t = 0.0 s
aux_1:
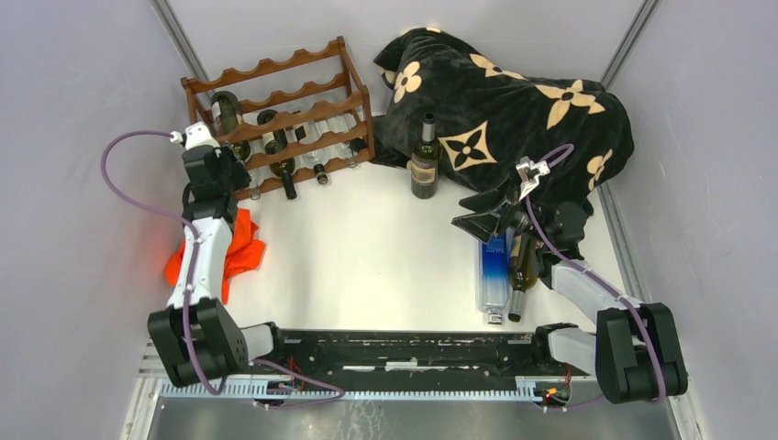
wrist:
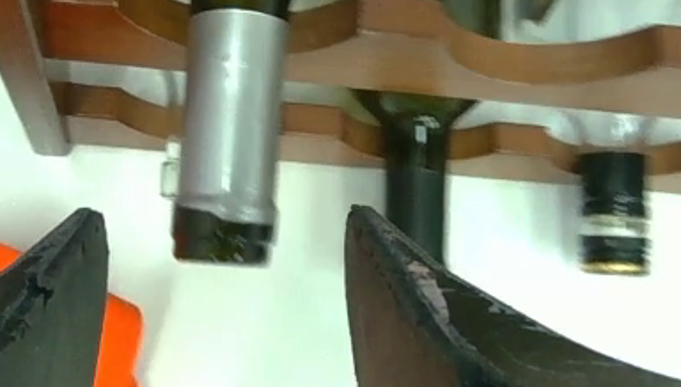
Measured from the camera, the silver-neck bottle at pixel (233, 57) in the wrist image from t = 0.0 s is 207 mm away.
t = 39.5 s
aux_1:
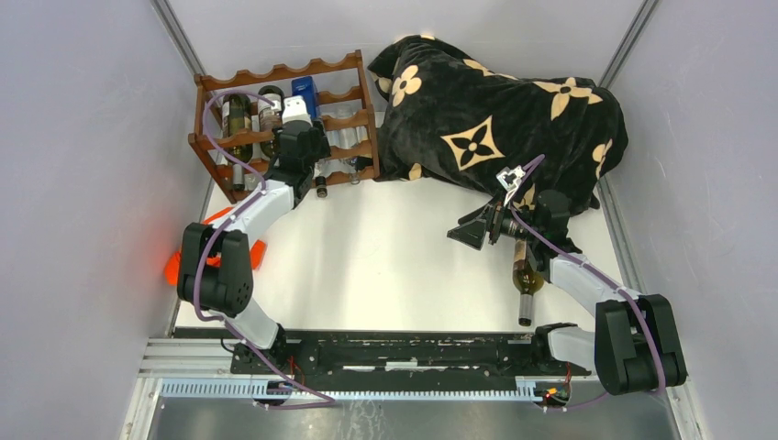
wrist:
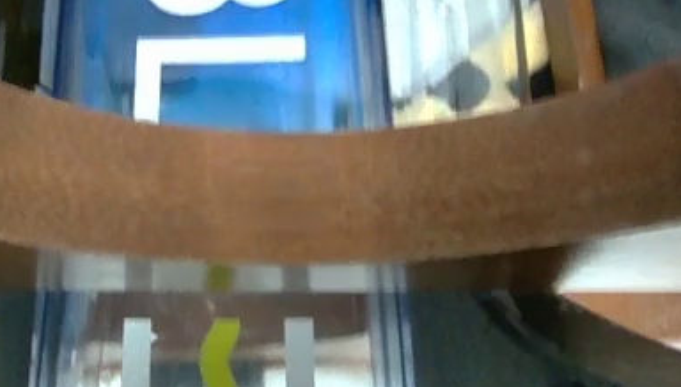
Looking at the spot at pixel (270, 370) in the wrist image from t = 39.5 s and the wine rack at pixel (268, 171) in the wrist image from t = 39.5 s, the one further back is the spot at pixel (270, 370) in the wrist image from t = 39.5 s.
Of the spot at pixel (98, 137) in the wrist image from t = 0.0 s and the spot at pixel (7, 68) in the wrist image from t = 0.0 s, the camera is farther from the spot at pixel (98, 137) in the wrist image from t = 0.0 s.
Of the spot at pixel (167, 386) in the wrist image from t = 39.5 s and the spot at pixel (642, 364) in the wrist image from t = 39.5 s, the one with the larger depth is the spot at pixel (167, 386) in the wrist image from t = 39.5 s.
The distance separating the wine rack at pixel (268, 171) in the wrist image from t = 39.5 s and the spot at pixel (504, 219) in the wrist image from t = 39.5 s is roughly 25 mm.
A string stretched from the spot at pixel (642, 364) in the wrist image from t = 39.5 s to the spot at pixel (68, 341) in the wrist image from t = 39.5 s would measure 73 mm.
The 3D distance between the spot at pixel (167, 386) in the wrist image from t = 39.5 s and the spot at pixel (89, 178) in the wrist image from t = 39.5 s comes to 43 mm.
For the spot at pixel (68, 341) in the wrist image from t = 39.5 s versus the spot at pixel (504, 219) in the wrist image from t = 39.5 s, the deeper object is the spot at pixel (68, 341) in the wrist image from t = 39.5 s.
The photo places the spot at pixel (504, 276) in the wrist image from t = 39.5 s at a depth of 93 mm.
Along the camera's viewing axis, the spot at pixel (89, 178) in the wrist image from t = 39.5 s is 75 mm out.
